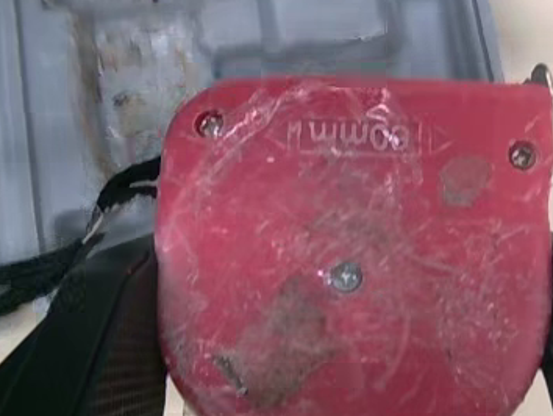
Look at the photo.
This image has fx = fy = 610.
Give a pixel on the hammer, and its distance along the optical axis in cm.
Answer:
no hammer visible
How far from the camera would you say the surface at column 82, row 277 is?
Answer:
8.2 centimetres
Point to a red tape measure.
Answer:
column 356, row 283
